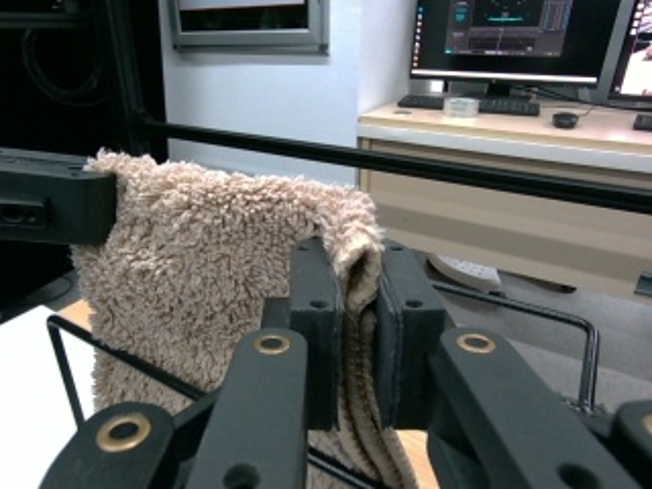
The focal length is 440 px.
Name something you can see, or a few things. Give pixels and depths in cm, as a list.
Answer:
- light wooden desk (589, 131): 117.0 cm

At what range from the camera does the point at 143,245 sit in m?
0.142

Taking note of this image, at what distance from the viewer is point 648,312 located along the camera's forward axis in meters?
1.700

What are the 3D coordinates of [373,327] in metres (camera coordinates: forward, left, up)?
(0.089, -0.009, -0.017)

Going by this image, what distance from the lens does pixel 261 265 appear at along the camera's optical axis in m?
0.125

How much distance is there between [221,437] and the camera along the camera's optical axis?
4.8 cm

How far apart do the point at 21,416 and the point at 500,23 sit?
1.597 metres

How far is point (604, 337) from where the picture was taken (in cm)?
156.3

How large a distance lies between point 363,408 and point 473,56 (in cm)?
165.0

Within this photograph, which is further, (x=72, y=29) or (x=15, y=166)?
(x=72, y=29)

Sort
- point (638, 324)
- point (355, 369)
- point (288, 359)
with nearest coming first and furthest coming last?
point (288, 359) < point (355, 369) < point (638, 324)

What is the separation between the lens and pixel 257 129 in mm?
1527

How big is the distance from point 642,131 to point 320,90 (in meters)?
0.873

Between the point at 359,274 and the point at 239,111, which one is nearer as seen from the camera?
the point at 359,274

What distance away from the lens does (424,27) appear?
5.088ft

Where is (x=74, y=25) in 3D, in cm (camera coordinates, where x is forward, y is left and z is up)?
(126.7, 74.5, 64.9)

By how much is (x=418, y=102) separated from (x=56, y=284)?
1625 millimetres

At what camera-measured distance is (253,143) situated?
1.213m
